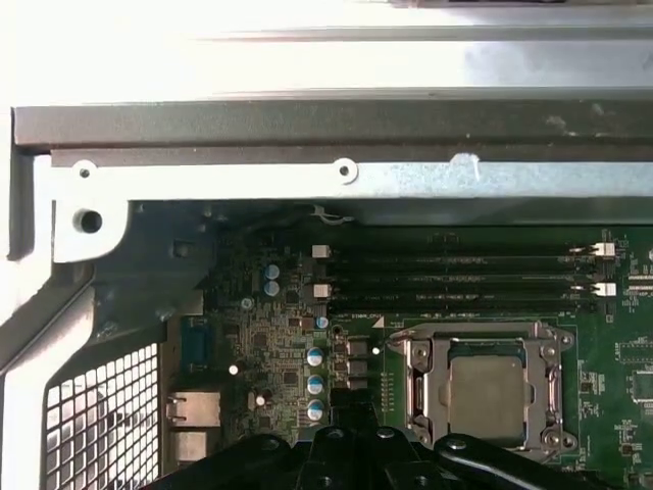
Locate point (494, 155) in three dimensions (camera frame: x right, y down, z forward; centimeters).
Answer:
(3.2, -1.8, 7.7)

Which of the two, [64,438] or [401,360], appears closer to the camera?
[64,438]

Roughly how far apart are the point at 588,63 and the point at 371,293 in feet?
0.664

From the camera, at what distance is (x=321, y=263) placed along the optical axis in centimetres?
21.9

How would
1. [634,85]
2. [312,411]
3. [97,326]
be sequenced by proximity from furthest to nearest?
[634,85], [312,411], [97,326]

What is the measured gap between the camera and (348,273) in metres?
0.222

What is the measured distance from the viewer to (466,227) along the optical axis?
220 mm

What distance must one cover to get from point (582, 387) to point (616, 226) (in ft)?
0.301

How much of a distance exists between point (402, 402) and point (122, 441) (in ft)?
0.453

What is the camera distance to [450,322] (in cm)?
22.2

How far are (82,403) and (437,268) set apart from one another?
0.568 feet

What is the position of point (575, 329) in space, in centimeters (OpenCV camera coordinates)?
(14.0, 4.4, 22.2)

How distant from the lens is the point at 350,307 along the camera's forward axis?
22.3cm

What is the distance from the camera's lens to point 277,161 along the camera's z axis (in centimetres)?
7.7

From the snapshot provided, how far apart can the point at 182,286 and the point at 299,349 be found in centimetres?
8.8

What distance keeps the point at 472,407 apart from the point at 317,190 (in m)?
0.185

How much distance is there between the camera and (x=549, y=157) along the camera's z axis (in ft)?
0.250

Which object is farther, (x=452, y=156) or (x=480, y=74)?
(x=480, y=74)

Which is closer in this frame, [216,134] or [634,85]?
[216,134]

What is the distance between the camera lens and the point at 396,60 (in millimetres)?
256

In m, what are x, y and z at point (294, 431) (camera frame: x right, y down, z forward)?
(-0.016, 0.100, 0.221)

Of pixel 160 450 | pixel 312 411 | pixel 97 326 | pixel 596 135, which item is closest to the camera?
pixel 596 135

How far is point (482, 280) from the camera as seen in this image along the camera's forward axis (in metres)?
0.222
